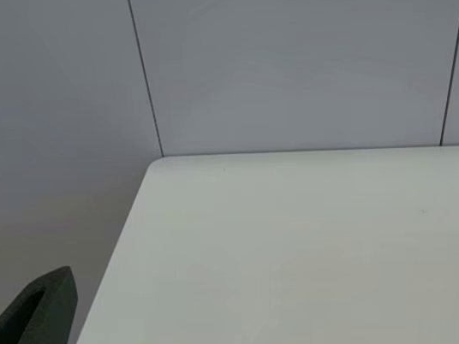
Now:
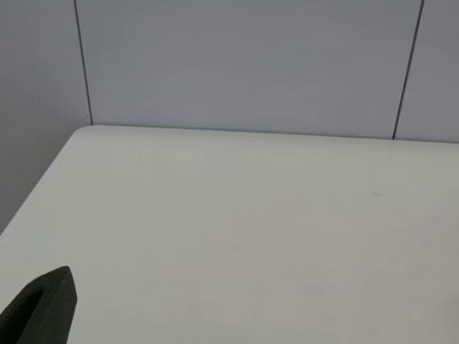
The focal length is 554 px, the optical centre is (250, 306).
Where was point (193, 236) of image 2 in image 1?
[260, 270]
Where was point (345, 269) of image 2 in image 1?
[394, 294]
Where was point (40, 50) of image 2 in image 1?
[114, 99]
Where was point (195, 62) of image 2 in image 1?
[250, 97]
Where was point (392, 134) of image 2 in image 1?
[439, 141]
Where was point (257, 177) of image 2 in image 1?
[313, 202]
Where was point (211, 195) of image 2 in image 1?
[273, 226]
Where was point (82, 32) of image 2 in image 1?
[149, 82]
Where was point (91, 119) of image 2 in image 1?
[161, 151]
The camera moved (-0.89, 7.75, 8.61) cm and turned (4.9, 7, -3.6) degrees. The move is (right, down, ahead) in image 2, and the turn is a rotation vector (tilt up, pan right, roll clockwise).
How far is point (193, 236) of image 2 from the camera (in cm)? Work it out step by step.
Same point in image 1: (260, 270)
Lens distortion: small
With the camera's turn undone = (260, 270) rotated by (-4.9, -7, 3.6) degrees = (193, 316)
Disparity in y = 316 − 236 = 80 px
Pixels from centre = 316 − 306 = 10 px
Depth = (focal length × move down − pixels from centre × move ahead) ÷ disparity = (554 × 7.75 − 10 × 8.61) ÷ 80 = (4293.5 − 86.1) ÷ 80 = 4207.4 ÷ 80 = 52.6 cm
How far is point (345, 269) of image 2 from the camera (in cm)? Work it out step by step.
Same point in image 1: (394, 294)
Lens distortion: small
With the camera's turn undone = (394, 294) rotated by (-4.9, -7, 3.6) degrees = (323, 348)
Disparity in y = 348 − 269 = 79 px
Pixels from centre = 348 − 306 = 42 px
Depth = (focal length × move down − pixels from centre × move ahead) ÷ disparity = (554 × 7.75 − 42 × 8.61) ÷ 79 = (4293.5 − 361.62) ÷ 79 = 3931.88 ÷ 79 = 49.8 cm
